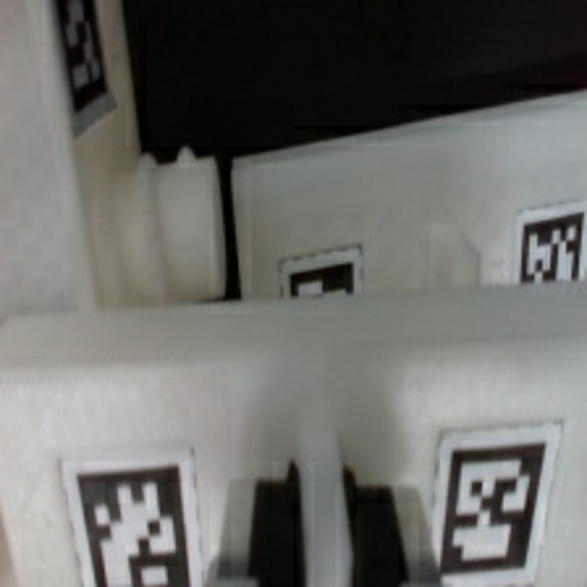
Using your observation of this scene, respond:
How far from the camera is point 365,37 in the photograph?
5.00 inches

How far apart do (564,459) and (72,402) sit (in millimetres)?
88

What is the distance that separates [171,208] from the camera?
96 mm

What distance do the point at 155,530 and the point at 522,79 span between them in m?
0.130

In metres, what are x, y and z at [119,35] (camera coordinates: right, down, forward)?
(-0.050, -0.040, 0.116)

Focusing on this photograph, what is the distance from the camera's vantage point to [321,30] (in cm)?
12.5

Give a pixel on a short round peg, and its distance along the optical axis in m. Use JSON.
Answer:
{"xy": [171, 224], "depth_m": 0.096}

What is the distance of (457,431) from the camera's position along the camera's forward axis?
0.074 metres

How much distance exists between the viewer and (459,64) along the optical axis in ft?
0.430

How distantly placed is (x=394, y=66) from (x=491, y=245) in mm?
44

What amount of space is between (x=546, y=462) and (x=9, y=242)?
0.485 feet

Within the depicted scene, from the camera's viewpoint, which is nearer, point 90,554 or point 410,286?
point 90,554

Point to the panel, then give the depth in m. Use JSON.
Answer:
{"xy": [394, 394], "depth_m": 0.072}

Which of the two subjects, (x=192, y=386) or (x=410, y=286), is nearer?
(x=192, y=386)

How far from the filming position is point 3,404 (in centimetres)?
7.0

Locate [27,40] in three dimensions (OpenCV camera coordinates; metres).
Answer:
(-0.077, -0.040, 0.118)

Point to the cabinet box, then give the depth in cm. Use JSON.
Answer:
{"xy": [420, 210], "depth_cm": 12.7}

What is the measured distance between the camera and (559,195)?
0.129 meters

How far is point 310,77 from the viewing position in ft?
0.420
